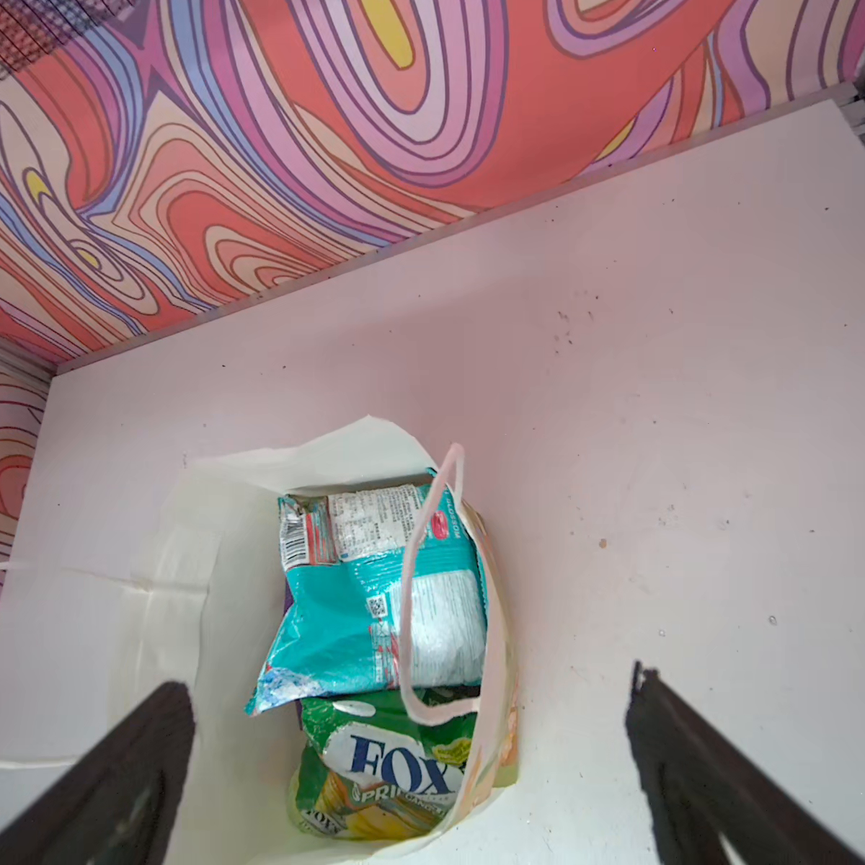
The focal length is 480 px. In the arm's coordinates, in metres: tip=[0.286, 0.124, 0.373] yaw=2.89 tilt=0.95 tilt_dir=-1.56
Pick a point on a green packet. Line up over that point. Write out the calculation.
Green packet: at (396, 764)
Where the gripper would land: (556, 686)
Gap right in the picture ≈ -0.071 m
Gap up in the picture ≈ -0.034 m
Picture right, in the arm's axes = (cos(yaw), sin(yaw)) = (cos(2.89), sin(2.89)) = (-0.969, 0.249)
Picture up, in the arm's axes = (-sin(yaw), cos(yaw)) = (-0.249, -0.969)
Move = gap right × picture right + gap up × picture up = -0.071 × (-0.969, 0.249) + (-0.034) × (-0.249, -0.969) = (0.077, 0.015) m
Target = tip + move = (0.286, 0.124) + (0.077, 0.015) = (0.363, 0.139) m
Distance to move = √(0.077² + 0.015²) = 0.078 m
Lined up already (within 0.02 m)? 0.078 ≥ 0.02, so no
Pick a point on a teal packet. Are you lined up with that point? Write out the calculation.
Teal packet: at (374, 614)
Where the gripper would land: (556, 686)
Gap right in the picture ≈ -0.089 m
Gap up in the picture ≈ 0.037 m
Picture right, in the arm's axes = (cos(yaw), sin(yaw)) = (cos(2.89), sin(2.89)) = (-0.969, 0.249)
Picture up, in the arm's axes = (-sin(yaw), cos(yaw)) = (-0.249, -0.969)
Move = gap right × picture right + gap up × picture up = -0.089 × (-0.969, 0.249) + 0.037 × (-0.249, -0.969) = (0.077, -0.058) m
Target = tip + move = (0.286, 0.124) + (0.077, -0.058) = (0.363, 0.066) m
Distance to move = √(0.077² + (-0.058)²) = 0.096 m
Lined up (within 0.02 m)? 0.096 ≥ 0.02, so no
